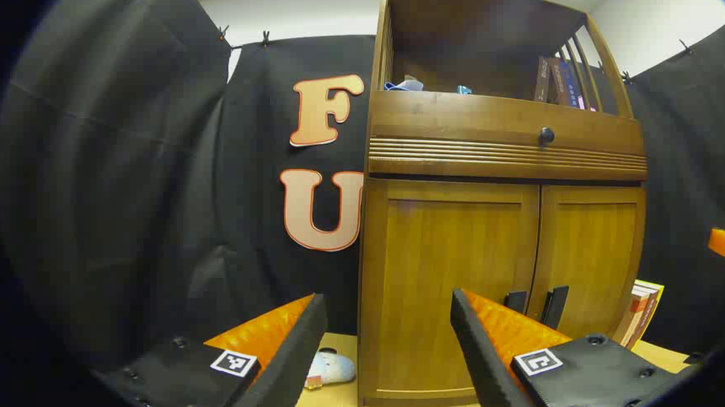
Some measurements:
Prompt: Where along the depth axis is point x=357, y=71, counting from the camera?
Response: Estimated at 933 millimetres.

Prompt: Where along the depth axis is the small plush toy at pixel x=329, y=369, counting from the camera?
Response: Estimated at 544 millimetres.

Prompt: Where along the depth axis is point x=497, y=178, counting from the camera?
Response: Estimated at 371 millimetres.

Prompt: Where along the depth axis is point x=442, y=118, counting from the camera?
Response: Estimated at 381 millimetres.

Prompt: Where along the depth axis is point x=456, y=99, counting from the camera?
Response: Estimated at 381 millimetres.

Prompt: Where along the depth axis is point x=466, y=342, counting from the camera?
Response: Estimated at 106 millimetres.

